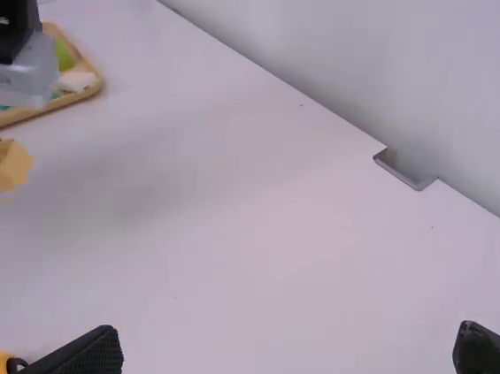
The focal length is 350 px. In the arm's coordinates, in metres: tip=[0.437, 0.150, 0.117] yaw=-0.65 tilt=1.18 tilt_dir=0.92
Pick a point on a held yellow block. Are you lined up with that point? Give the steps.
Held yellow block: at (13, 166)
Going straight down, the gripper lands: below the picture
Gap right in the picture ~ -0.189 m
Gap up in the picture ~ 0.146 m
Picture right, in the arm's axes = (cos(yaw), sin(yaw)) = (cos(-0.65), sin(-0.65)) = (0.796, -0.605)
Picture up, in the arm's axes = (-sin(yaw), cos(yaw)) = (0.605, 0.796)
Move = gap right * picture right + gap up * picture up = -0.189 * (0.796, -0.605) + 0.146 * (0.605, 0.796) = (-0.062, 0.231) m
Goal = tip + move = (0.437, 0.150) + (-0.062, 0.231) = (0.375, 0.381) m
Distance to move = sqrt((-0.062)**2 + 0.231**2) = 0.239 m
Lined up (within 0.02 m)? 0.239 >= 0.02, so no
